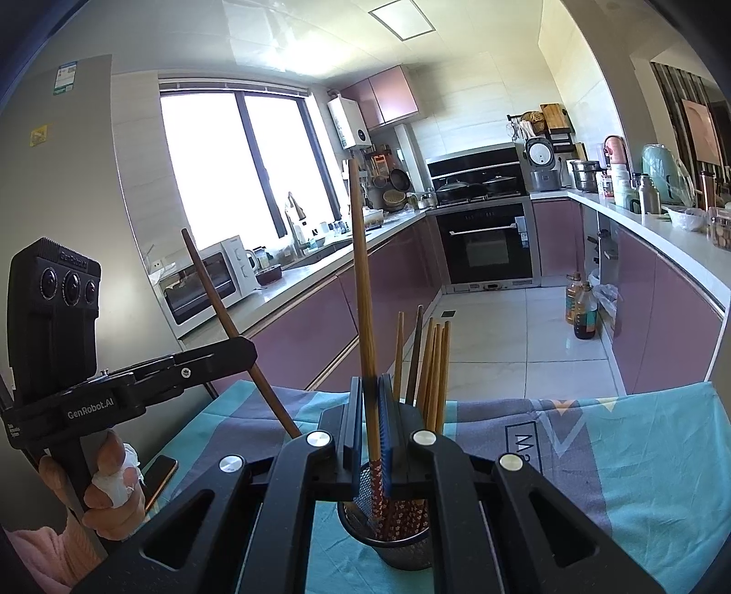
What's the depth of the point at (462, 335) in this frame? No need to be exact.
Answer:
About 73 in.
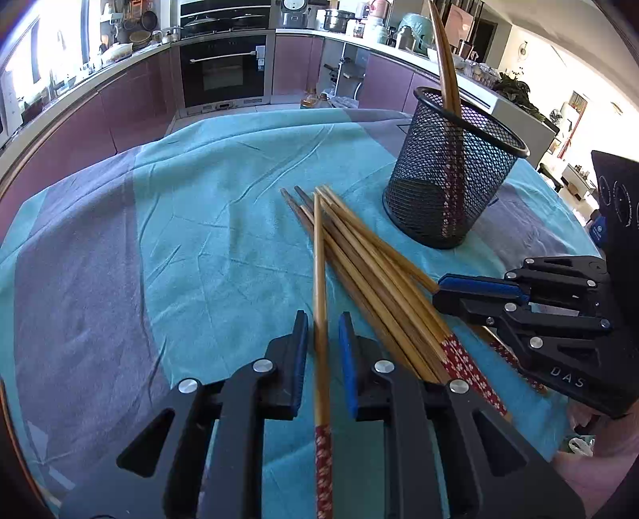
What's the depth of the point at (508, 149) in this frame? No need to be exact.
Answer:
About 4 in.
